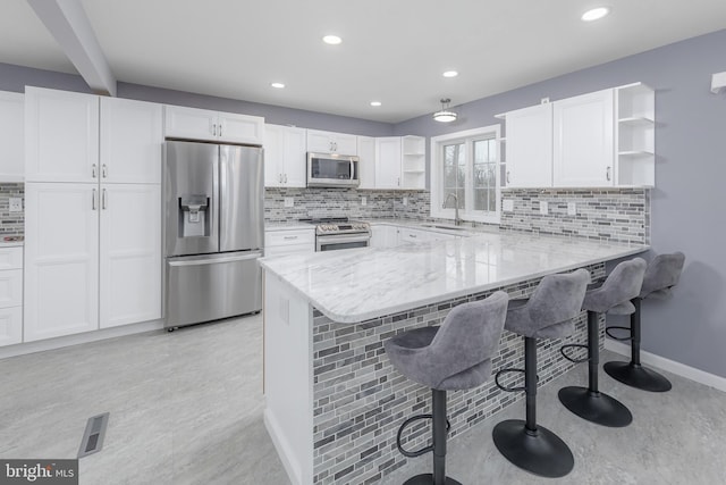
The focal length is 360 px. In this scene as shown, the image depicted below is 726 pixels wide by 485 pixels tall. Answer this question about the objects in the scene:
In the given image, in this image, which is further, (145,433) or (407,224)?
(407,224)

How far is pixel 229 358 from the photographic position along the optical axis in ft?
9.60

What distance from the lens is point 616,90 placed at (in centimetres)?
267

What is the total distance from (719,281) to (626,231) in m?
0.66

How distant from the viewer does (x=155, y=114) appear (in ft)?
11.1

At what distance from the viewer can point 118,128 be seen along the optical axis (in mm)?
3223

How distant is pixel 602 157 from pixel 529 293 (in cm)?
131

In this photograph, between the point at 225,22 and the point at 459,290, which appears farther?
the point at 225,22

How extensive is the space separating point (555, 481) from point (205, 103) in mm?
4575

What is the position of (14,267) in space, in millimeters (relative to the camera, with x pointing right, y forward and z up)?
(-2812, 2895, -201)

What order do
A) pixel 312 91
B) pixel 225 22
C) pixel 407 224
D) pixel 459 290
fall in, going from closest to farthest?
1. pixel 459 290
2. pixel 225 22
3. pixel 312 91
4. pixel 407 224

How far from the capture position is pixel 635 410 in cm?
222

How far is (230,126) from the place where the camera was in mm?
3781

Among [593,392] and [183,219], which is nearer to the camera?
[593,392]

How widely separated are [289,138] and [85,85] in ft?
6.78

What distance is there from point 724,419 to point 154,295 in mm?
4407

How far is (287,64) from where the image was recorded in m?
3.19

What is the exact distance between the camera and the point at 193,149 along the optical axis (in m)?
3.43

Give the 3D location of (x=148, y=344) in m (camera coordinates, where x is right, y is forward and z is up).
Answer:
(-1.91, 3.20, -0.91)

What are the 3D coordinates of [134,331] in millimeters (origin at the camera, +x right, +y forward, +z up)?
(-2210, 3471, -855)

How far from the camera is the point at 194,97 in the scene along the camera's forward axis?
13.4ft

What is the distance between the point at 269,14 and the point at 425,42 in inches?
45.6

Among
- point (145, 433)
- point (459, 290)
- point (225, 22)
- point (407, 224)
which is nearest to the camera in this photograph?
point (459, 290)
